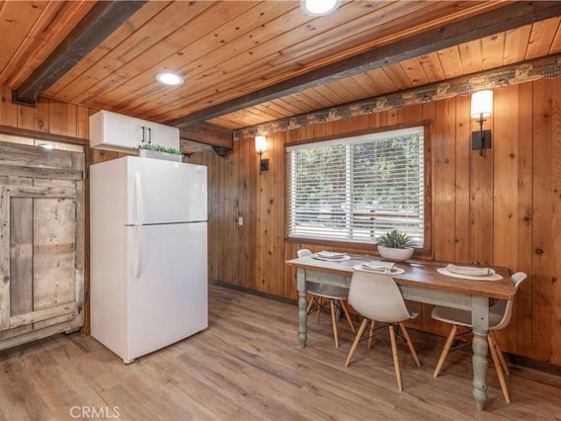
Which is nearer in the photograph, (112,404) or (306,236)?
(112,404)

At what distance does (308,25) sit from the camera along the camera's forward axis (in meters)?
1.67

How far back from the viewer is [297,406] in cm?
189

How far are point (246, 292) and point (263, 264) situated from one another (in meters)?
0.57

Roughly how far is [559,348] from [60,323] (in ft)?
14.1

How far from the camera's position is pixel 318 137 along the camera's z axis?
344cm

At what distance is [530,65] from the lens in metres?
2.33

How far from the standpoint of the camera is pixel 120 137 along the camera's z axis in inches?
109

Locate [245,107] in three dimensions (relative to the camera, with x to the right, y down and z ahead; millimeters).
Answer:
(-348, -1002, 2731)

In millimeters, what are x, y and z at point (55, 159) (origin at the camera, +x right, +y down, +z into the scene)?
(-2168, -489, 2619)

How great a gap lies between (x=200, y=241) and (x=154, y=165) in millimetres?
906

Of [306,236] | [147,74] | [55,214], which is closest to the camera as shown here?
[147,74]

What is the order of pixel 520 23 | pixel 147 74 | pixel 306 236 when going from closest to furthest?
pixel 520 23 → pixel 147 74 → pixel 306 236

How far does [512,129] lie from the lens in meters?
2.42

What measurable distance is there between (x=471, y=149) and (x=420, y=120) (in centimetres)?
53

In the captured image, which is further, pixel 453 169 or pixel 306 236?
pixel 306 236

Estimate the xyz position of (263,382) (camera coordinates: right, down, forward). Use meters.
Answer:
(-0.14, 1.30, 2.13)

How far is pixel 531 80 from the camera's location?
7.69 feet

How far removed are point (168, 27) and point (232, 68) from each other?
0.62m

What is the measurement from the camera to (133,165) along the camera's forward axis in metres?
2.33

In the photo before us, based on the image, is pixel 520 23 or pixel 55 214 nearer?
pixel 520 23

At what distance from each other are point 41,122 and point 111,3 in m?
1.87

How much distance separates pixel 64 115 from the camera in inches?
104
